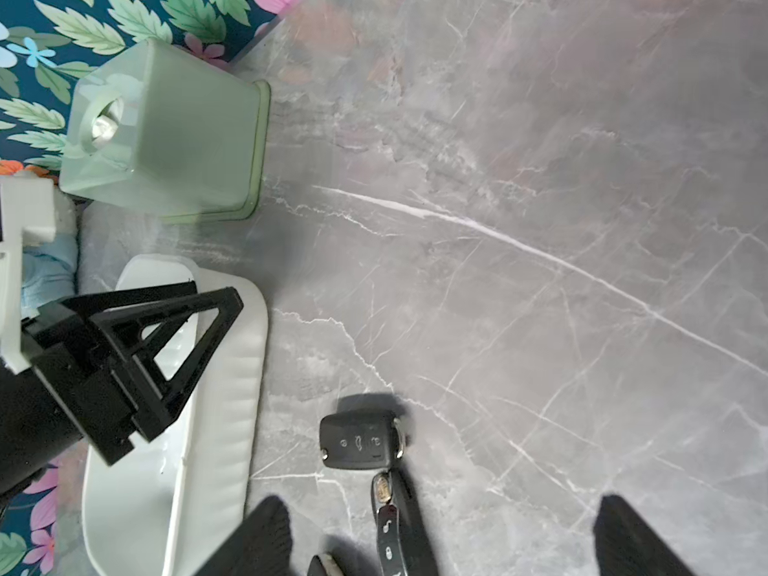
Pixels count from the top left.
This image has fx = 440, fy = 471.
How much more forward travel do the fingers need to be level with the black car key at 359,437? Report lengths in millimeters. Reply in plain English.
142 mm.
From the wrist camera view, is the black car key at 359,437 on the gripper's left side?
yes
